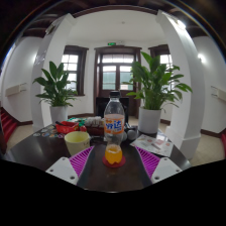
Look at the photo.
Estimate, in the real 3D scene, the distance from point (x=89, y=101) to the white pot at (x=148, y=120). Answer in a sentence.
The direct distance between point (x=89, y=101) and the white pot at (x=148, y=120) works out to 3.071 meters.
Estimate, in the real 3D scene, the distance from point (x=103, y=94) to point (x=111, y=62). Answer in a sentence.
The direct distance between point (x=103, y=94) and point (x=111, y=62) works out to 1.390 meters.
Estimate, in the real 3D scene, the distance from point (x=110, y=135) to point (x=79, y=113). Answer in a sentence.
The direct distance between point (x=110, y=135) and point (x=79, y=113) works out to 3.191 meters.
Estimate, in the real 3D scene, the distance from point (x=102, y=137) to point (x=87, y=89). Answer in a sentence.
The direct distance between point (x=102, y=137) and point (x=87, y=89) works out to 3.077 meters.
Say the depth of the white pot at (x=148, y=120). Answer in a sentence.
Looking through the camera, the white pot at (x=148, y=120) is about 0.470 meters away.
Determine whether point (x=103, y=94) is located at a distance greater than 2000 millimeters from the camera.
yep
